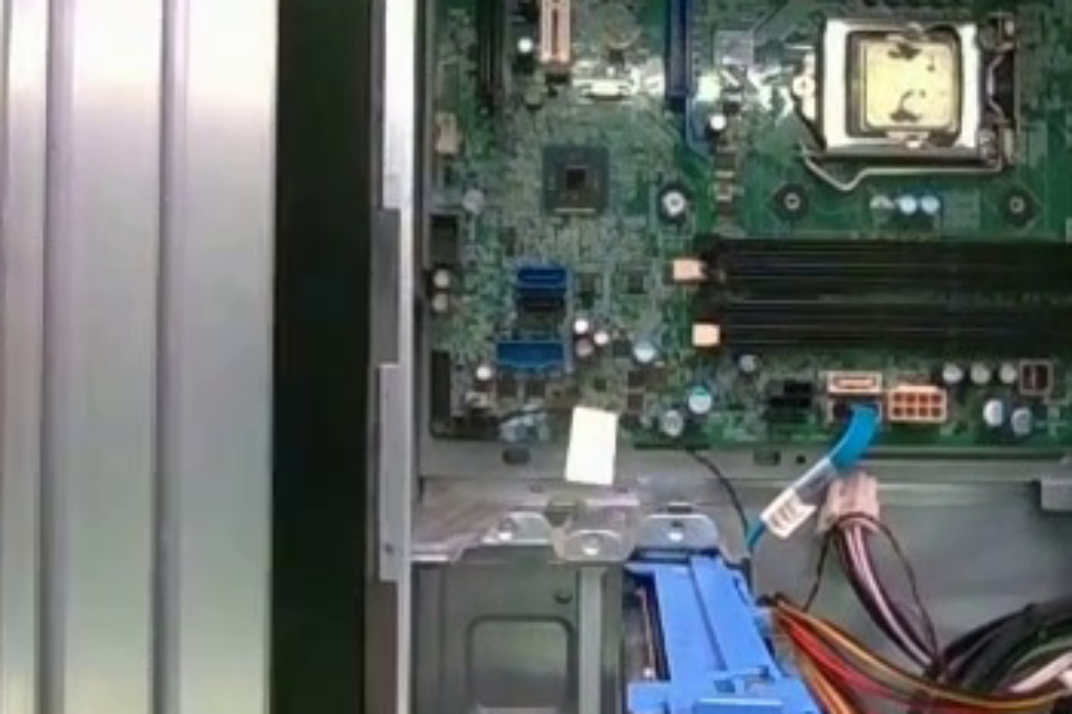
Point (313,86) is 173 mm above the table.
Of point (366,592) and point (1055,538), point (1055,538) is lower.
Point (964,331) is 16 mm above the table.
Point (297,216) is 173 mm above the table.
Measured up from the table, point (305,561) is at 172 mm.
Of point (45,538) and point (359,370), point (359,370) is higher.
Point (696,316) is 17 mm above the table.
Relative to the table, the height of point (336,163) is 173 mm.
